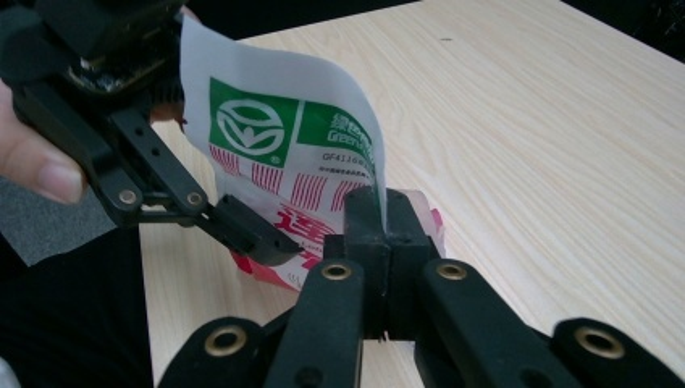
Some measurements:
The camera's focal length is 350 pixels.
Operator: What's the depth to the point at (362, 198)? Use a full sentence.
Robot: Looking through the camera, the point at (362, 198) is about 109 mm away.
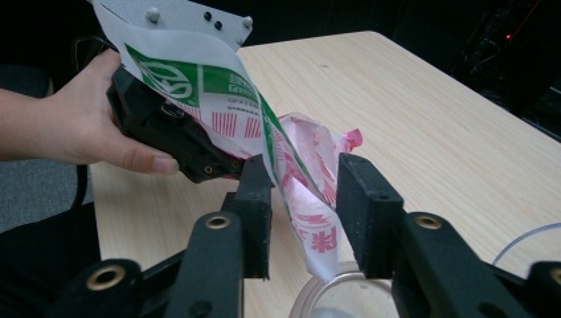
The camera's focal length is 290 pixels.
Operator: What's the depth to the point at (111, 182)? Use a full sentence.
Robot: Looking through the camera, the point at (111, 182) is about 296 mm away.
